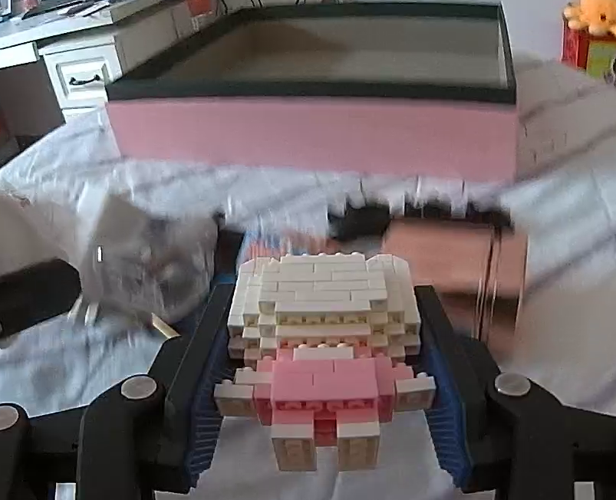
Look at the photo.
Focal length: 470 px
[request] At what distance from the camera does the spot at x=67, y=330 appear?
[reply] Roughly 19.9 centimeters from the viewpoint.
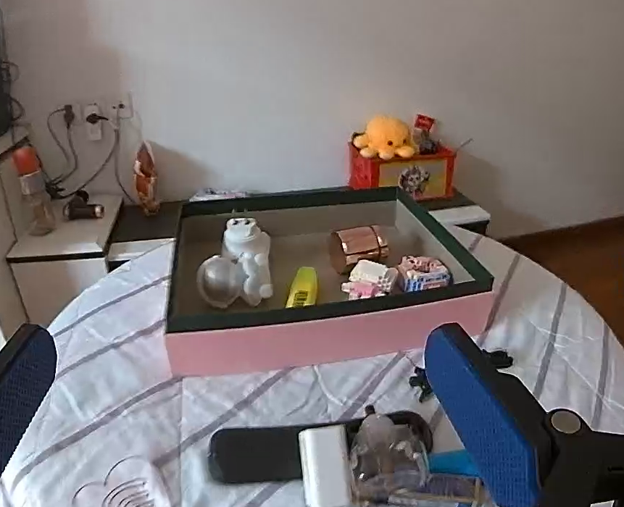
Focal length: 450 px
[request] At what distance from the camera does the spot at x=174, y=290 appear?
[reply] Roughly 36.2 centimeters from the viewpoint.
